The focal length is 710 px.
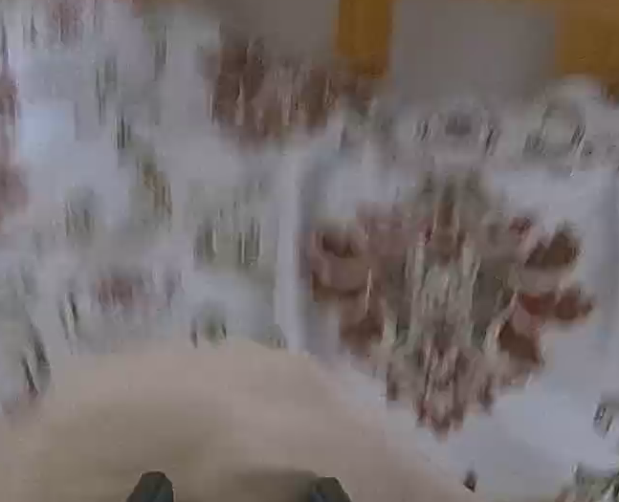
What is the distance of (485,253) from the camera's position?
1.265ft

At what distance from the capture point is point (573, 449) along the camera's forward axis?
296mm

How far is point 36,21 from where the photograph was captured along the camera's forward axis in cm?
55.8

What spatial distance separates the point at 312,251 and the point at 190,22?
30.8 centimetres

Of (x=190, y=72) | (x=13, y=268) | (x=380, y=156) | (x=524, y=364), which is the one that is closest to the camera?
(x=524, y=364)

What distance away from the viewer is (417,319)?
36.4 centimetres

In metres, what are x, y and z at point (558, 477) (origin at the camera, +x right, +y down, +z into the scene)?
(0.107, 0.093, 0.279)

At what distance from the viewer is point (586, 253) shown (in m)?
0.381

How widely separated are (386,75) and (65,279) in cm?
34.8

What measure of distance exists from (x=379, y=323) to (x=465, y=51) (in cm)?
32.7

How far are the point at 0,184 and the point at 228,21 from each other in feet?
0.871

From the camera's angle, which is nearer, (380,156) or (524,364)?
(524,364)

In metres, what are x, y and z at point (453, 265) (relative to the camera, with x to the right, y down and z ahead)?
(0.078, 0.007, 0.383)

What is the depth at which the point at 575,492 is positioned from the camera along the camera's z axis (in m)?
0.268

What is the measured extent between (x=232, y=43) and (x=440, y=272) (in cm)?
33.0

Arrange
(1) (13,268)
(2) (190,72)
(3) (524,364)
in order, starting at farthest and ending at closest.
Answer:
(2) (190,72) → (1) (13,268) → (3) (524,364)

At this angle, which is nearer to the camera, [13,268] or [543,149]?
[13,268]

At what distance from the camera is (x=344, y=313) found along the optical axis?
14.31 inches

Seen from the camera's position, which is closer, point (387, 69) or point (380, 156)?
point (380, 156)

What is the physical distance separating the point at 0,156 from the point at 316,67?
0.273 metres

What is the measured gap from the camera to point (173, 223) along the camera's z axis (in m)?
0.452

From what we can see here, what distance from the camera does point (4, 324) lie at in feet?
1.143

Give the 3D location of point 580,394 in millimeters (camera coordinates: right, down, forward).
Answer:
(133, 67, 326)
